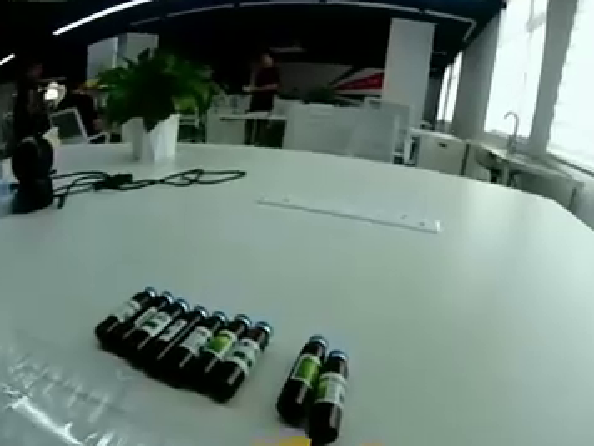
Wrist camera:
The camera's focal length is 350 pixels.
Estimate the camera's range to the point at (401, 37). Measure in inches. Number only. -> 198.3
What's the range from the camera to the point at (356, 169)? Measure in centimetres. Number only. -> 95.1
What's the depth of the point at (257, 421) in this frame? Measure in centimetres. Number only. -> 18.4
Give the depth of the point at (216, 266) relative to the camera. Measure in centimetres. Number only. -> 37.1
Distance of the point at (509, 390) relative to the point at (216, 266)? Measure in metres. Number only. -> 0.306
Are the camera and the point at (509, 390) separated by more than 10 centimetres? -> Yes
